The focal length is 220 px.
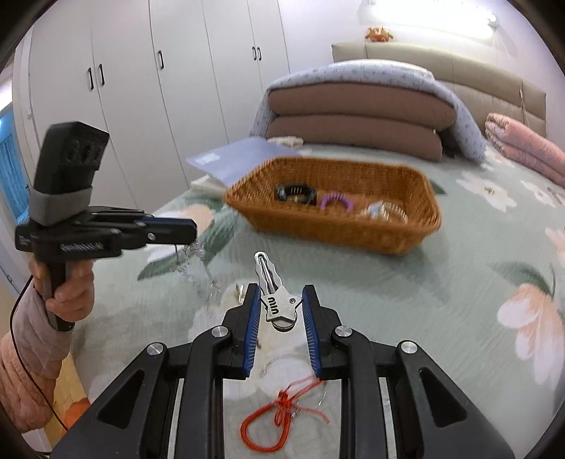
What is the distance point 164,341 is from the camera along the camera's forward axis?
192mm

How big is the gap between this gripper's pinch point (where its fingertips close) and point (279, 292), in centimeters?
0.6

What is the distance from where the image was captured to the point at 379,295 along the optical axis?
20.8 centimetres

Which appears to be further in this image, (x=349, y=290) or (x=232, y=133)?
(x=232, y=133)

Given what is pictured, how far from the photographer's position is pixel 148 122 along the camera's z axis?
87.2 cm

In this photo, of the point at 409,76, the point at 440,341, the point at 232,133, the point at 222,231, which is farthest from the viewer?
the point at 232,133

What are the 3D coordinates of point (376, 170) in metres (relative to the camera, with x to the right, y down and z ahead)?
(0.165, -0.112, 0.338)

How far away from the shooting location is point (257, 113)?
746 mm

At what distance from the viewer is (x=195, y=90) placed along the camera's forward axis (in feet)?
3.345

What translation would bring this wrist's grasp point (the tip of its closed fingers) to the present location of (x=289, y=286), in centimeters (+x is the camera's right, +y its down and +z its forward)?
(0.8, 2.1, 10.8)

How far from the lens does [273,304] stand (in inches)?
4.67

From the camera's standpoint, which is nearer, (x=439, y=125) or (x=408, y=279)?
(x=408, y=279)

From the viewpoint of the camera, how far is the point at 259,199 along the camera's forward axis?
0.356 metres

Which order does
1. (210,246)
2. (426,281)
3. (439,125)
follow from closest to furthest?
(426,281) → (210,246) → (439,125)

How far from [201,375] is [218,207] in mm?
381

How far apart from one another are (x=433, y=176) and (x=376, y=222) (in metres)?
0.375

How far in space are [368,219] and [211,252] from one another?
0.708 ft

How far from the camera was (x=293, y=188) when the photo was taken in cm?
32.9

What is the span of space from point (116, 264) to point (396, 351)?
425mm

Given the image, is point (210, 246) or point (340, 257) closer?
point (340, 257)

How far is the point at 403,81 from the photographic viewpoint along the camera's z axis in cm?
44.0

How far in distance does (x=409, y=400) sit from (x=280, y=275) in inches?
8.39

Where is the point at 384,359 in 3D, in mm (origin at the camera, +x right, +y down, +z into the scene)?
(38, 46, 64)

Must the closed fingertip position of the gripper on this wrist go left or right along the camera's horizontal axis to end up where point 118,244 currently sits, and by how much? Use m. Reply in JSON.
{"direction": "left", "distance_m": 0.123}

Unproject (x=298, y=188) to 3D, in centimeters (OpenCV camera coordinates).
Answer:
(2.7, -7.2, 32.8)

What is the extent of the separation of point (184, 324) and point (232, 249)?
5.01 inches

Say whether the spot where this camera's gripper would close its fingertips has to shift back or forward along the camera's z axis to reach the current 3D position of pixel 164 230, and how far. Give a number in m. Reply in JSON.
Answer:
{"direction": "forward", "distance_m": 0.038}
